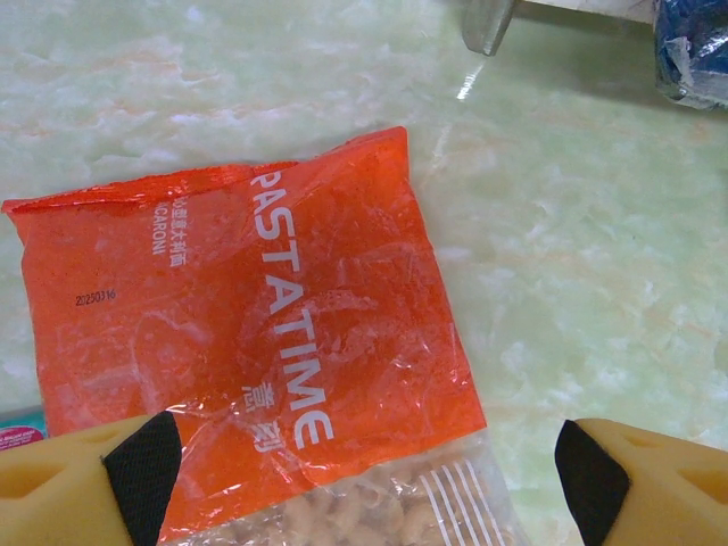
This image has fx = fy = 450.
Which of the shelf post at pixel x=487, y=23 and the orange bag at pixel x=250, y=341 is at the greater distance from the camera? Answer in a sentence. -> When the shelf post at pixel x=487, y=23 and the orange bag at pixel x=250, y=341 are compared by camera distance, the farther is the shelf post.
Camera-to-point at x=664, y=305 range? Answer in a sentence. -> The point at x=664, y=305 lies at roughly 0.232 m from the camera.
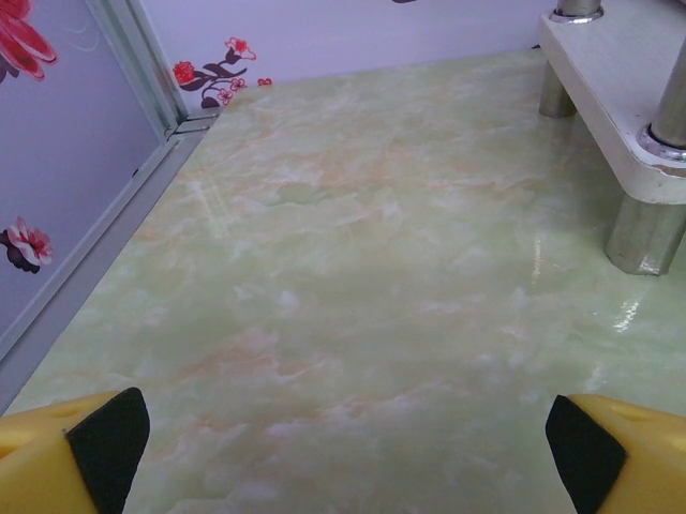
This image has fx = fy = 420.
Which of the shelf at pixel x=611, y=96 and the point at x=183, y=268 is at the greater distance from the camera? Answer in a sentence. -> When the shelf at pixel x=611, y=96 and the point at x=183, y=268 are compared by camera distance, the farther is the point at x=183, y=268.
Camera-to-point at x=222, y=137 range? Answer in a sentence. -> The point at x=222, y=137 lies at roughly 0.386 m from the camera.
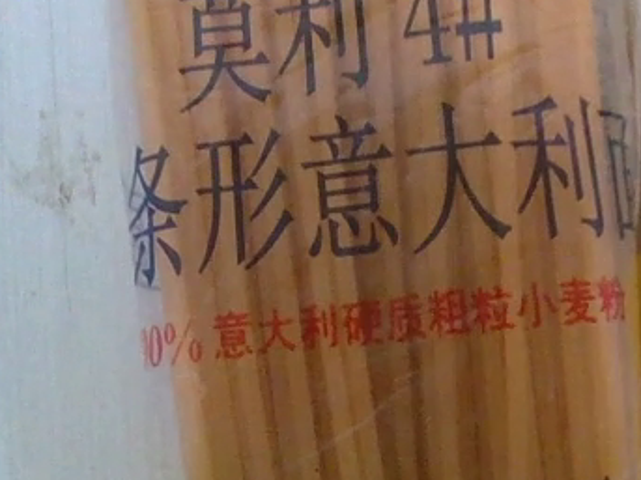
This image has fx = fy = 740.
Which of the point at x=14, y=101 and the point at x=268, y=254 is at the greater distance from the camera? Answer in a sentence. -> When the point at x=14, y=101 and the point at x=268, y=254 are compared by camera distance, the farther is the point at x=14, y=101.
Camera-to-point at x=137, y=406 range? Answer in a sentence. -> The point at x=137, y=406 lies at roughly 0.117 m from the camera.
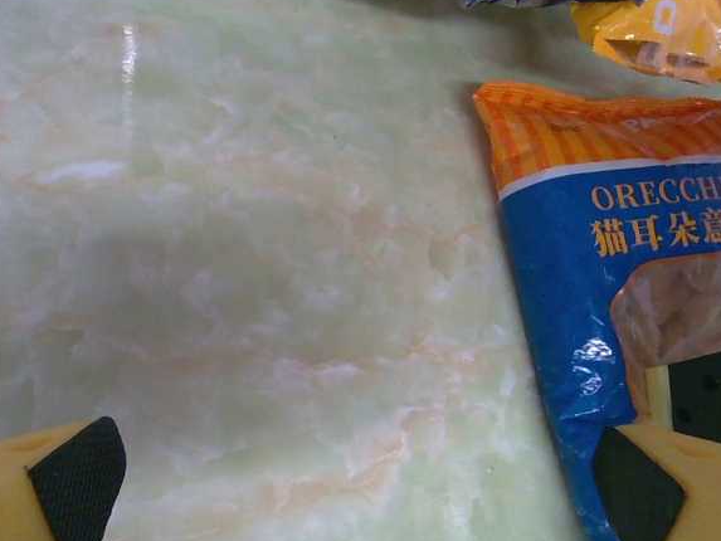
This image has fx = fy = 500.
Which of the point at x=398, y=89 and the point at x=467, y=399 is at the greater distance from the camera? Answer in a sentence. -> When the point at x=398, y=89 and the point at x=467, y=399 are compared by camera distance, the farther is the point at x=398, y=89.
Camera-to-point at x=467, y=112 range? Answer in a sentence. -> The point at x=467, y=112 lies at roughly 0.269 m from the camera.
